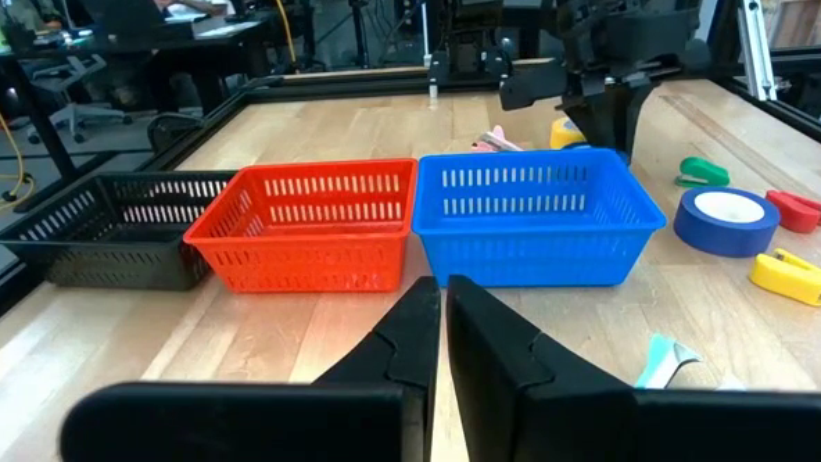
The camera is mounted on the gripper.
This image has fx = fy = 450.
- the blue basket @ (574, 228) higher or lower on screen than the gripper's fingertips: Higher.
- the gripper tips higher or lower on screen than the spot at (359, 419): Higher.
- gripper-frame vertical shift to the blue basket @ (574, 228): 4.5 cm down.
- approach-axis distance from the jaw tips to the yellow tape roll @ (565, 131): 37.2 cm.
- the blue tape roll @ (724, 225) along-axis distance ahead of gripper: 20.1 cm.
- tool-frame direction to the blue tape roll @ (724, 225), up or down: Down.
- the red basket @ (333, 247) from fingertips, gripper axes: 5.2 cm to the left, 6.2 cm down, 17.0 cm forward.
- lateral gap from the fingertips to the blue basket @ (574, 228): 9.7 cm to the right.
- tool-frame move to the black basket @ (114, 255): 21.4 cm to the left, 8.0 cm down, 19.3 cm forward.
